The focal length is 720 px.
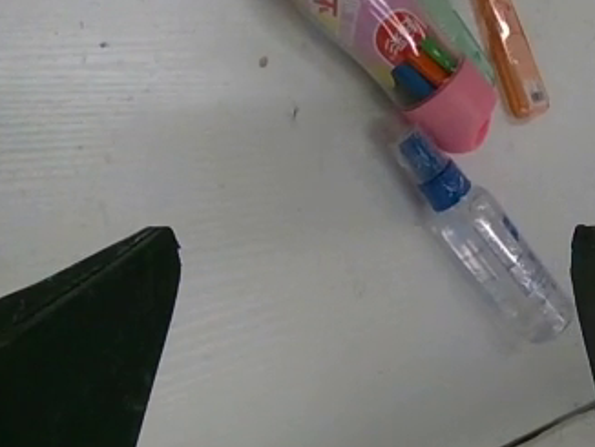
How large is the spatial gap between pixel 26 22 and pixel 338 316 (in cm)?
17.8

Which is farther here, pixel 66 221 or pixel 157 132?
pixel 157 132

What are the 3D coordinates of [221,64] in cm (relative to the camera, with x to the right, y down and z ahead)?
(-3.3, -7.1, 32.0)

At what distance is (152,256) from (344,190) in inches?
8.15

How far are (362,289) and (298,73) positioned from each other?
0.106 metres

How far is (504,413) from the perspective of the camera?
1.216ft

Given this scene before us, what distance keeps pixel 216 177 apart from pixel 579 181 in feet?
0.773

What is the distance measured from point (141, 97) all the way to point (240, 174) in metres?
0.052

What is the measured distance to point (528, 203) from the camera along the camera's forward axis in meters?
0.399

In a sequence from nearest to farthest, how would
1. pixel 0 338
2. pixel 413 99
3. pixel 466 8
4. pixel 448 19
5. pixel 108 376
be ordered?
pixel 0 338 < pixel 108 376 < pixel 413 99 < pixel 448 19 < pixel 466 8

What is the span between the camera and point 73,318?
110mm

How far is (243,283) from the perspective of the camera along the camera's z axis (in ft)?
1.023

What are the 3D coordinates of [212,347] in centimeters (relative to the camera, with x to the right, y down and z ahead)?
(-3.3, 5.0, 30.2)

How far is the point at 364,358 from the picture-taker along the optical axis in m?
0.335

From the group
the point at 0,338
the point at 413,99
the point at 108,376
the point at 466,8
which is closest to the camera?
the point at 0,338

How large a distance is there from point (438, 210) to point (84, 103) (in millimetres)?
169

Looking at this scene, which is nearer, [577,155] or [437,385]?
[437,385]

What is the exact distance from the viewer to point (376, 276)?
34.4cm

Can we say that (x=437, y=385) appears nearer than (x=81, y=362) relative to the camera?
No

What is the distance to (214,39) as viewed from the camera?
319 millimetres

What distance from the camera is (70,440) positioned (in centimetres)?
11.0

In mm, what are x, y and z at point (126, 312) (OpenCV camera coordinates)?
(-29, 15, 130)

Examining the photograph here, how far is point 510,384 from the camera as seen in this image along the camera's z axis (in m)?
0.375
